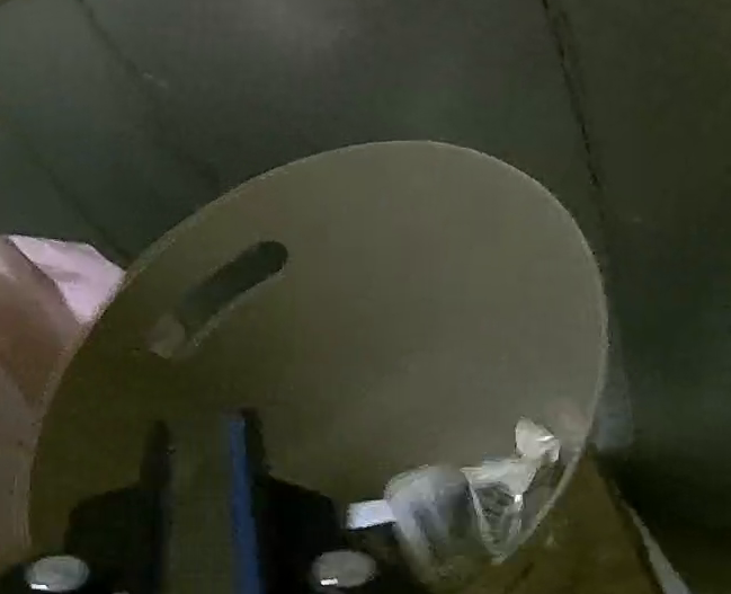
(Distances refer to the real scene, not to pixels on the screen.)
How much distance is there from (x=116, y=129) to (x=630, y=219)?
1.590 feet

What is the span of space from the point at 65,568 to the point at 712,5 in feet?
0.920

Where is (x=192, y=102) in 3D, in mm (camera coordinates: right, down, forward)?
(-131, -152, 509)

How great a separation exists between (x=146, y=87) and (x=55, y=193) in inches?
16.51

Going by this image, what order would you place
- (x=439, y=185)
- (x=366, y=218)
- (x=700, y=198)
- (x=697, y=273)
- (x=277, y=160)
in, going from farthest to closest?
(x=277, y=160) > (x=697, y=273) > (x=700, y=198) > (x=366, y=218) > (x=439, y=185)

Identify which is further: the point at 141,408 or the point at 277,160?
the point at 277,160

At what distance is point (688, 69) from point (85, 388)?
29.1cm

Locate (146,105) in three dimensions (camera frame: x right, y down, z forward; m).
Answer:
(-0.184, -0.166, 0.556)

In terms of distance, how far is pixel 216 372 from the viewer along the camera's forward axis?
1.011 ft

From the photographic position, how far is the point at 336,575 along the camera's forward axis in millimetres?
83

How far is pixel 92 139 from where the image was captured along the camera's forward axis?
0.677 m

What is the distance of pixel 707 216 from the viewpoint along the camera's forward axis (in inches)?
12.63

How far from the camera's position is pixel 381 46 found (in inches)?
14.14

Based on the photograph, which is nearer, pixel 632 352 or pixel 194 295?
pixel 194 295

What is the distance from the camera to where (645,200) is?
1.113ft

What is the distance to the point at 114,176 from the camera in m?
0.731

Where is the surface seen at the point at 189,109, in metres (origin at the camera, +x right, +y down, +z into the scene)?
(-0.136, -0.149, 0.522)

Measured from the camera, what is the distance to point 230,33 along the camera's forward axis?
0.417m

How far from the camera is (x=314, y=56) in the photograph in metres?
0.395

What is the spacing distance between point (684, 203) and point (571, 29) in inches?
4.19

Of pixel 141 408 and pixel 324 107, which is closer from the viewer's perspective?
pixel 141 408

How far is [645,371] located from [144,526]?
0.433 meters

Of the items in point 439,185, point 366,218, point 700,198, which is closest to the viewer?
point 439,185
